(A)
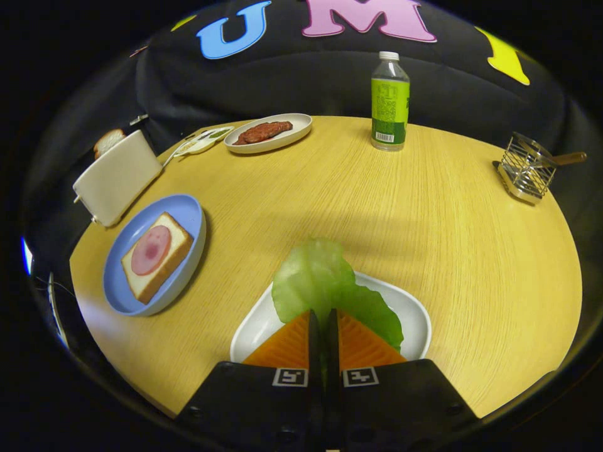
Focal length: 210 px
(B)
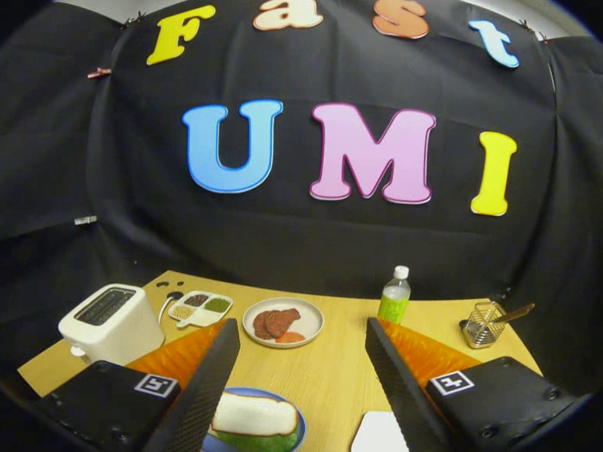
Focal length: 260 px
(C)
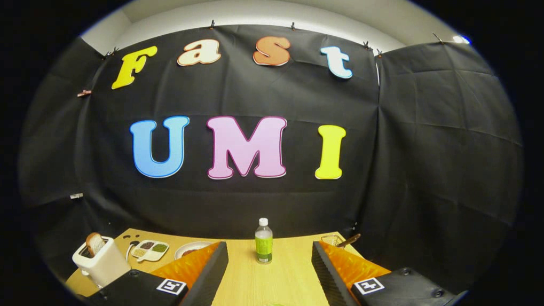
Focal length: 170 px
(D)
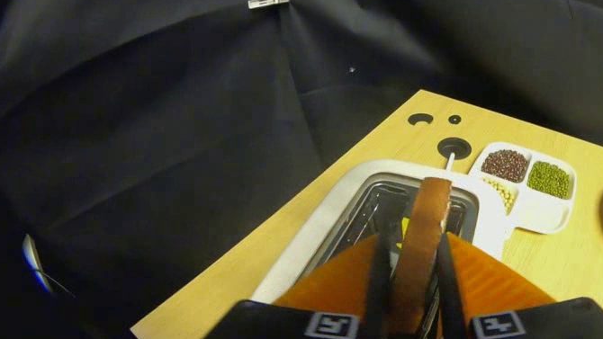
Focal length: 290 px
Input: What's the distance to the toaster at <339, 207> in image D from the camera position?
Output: About 194 mm
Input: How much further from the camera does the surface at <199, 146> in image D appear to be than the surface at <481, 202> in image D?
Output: About 504 mm
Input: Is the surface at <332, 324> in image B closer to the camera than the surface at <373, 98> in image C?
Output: Yes
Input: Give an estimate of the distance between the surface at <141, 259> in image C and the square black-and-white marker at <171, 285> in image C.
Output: About 688 mm
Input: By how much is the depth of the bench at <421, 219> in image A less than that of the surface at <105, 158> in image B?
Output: 563 mm
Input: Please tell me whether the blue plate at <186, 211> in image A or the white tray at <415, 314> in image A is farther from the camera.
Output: The blue plate
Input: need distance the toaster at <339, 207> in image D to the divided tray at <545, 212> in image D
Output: About 280 mm
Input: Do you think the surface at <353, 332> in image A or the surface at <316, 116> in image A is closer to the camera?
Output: The surface at <353, 332> in image A
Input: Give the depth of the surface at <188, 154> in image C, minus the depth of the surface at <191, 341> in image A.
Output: 554 mm
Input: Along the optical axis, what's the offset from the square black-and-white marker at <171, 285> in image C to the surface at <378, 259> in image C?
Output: About 662 mm
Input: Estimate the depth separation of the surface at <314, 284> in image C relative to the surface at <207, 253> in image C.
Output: About 276 mm
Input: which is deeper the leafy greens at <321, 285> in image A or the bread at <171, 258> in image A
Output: The bread
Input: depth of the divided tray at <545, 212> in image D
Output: About 270 mm
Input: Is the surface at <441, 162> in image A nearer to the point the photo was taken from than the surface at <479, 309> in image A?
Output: No
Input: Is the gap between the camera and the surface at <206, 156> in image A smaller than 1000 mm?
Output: Yes
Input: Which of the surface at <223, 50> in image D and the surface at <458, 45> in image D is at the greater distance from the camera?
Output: The surface at <223, 50> in image D
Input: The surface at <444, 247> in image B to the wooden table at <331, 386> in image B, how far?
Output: About 570 mm
